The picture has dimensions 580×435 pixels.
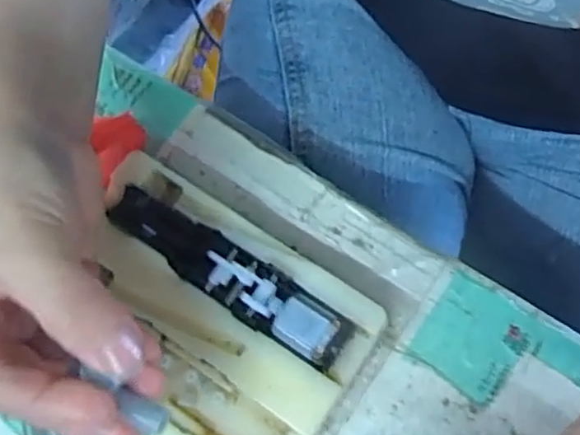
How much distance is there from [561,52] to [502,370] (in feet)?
0.537

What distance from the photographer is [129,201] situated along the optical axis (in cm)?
29.6

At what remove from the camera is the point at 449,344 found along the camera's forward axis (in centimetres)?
26.4

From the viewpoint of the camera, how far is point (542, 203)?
0.379 metres

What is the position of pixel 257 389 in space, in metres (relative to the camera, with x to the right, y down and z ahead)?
(-0.011, 0.067, 0.259)

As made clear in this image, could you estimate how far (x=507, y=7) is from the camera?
25.7 cm

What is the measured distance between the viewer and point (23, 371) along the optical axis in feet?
0.715

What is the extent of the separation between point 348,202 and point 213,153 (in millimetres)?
70

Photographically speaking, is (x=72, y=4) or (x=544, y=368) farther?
(x=72, y=4)

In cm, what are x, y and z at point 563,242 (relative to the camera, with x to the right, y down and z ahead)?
(16.5, 1.5, 36.7)

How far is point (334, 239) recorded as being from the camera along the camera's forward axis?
291 mm

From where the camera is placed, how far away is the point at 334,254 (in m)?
0.290

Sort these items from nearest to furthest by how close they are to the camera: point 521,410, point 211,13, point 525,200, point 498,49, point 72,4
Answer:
point 521,410
point 72,4
point 498,49
point 525,200
point 211,13

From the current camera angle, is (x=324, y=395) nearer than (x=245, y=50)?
Yes

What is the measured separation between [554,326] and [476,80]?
0.152m

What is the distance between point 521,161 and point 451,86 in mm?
77

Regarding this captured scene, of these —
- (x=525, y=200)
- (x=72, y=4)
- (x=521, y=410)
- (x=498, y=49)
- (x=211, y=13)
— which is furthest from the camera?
(x=211, y=13)

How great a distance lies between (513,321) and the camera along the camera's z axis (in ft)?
0.853

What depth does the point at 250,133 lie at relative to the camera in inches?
12.67

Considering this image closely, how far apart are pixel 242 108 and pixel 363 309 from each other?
0.162 meters

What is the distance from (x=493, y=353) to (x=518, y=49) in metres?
0.163

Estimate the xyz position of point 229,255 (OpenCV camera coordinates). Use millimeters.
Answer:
(-23, 16, 276)
